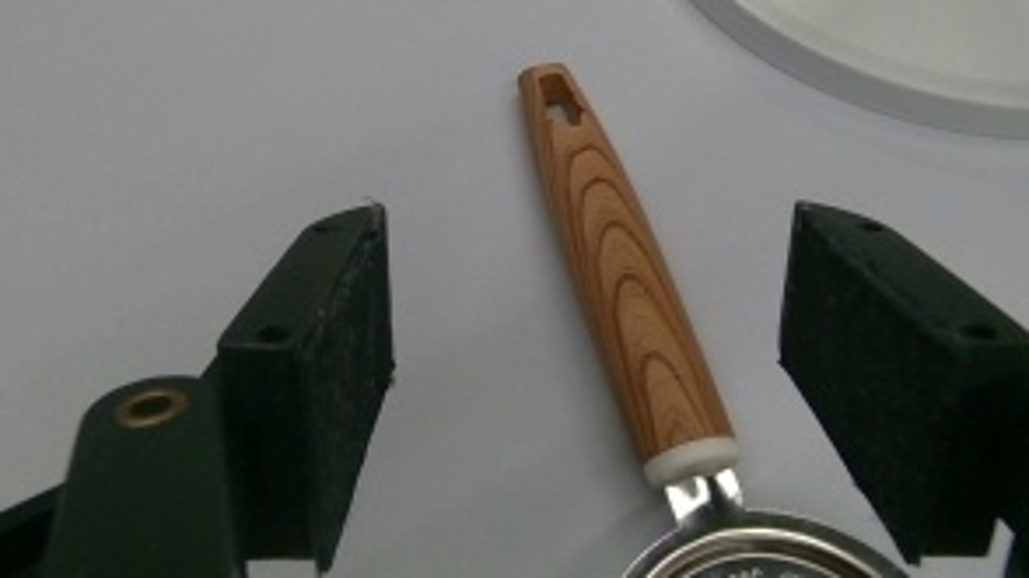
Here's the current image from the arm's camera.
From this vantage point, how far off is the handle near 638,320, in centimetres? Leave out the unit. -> 16.8
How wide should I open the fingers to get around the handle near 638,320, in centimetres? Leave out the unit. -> 2.1
